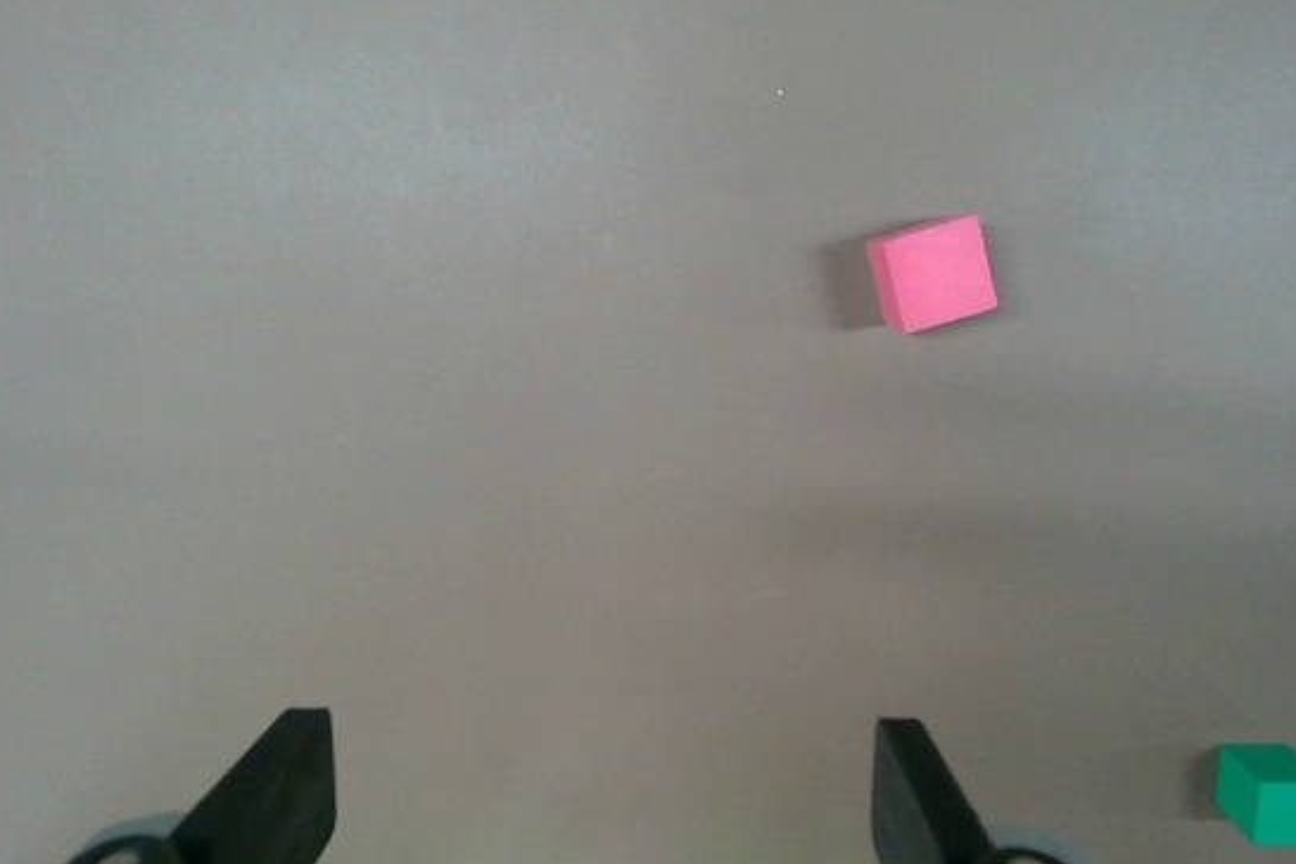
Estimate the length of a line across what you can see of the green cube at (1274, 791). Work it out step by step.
True size ≈ 7.1 cm
Endpoints: (1274, 744), (1274, 846)
Size in pixels = 846 - 744 = 102 px
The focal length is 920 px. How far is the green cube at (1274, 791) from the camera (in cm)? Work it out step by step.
Depth = focal length · true size / size in pixels = 920 · 7.1 / 102 = 64.0 cm
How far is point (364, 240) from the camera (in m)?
0.64
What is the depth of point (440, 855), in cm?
72.7
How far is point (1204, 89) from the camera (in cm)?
59.3
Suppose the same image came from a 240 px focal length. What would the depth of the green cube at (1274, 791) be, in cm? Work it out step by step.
Depth = focal length · true size / size in pixels = 240 · 7.1 / 102 = 16.7 cm
